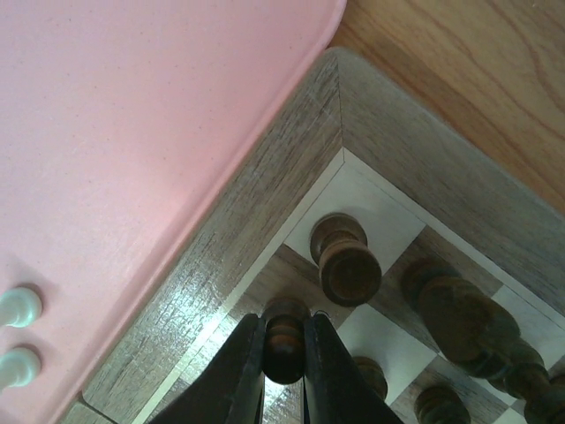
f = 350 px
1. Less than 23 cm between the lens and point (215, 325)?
Yes.
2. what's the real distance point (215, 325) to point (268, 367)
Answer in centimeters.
They're about 3.4 cm apart.
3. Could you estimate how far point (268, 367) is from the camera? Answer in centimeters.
It's about 8.2 cm away.
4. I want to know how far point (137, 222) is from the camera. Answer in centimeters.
Close to 12.9 cm.
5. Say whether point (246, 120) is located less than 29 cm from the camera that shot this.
Yes.
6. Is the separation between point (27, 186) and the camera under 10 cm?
No.
